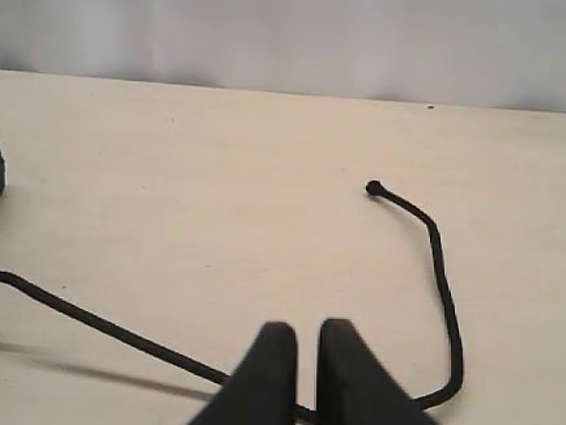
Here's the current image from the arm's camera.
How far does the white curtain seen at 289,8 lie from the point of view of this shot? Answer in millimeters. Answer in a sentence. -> The distance from the camera to the white curtain seen at 289,8 is 675 mm.
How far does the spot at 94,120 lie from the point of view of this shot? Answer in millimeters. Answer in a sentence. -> The distance from the camera to the spot at 94,120 is 627 mm.
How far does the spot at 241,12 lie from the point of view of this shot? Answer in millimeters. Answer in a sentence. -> The distance from the camera to the spot at 241,12 is 680 mm.
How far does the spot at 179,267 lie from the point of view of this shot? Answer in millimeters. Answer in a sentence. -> The distance from the camera to the spot at 179,267 is 447 mm.
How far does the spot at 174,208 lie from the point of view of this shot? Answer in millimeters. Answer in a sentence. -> The distance from the camera to the spot at 174,208 is 510 mm.
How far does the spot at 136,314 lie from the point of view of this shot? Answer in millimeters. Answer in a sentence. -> The distance from the camera to the spot at 136,314 is 403 mm.
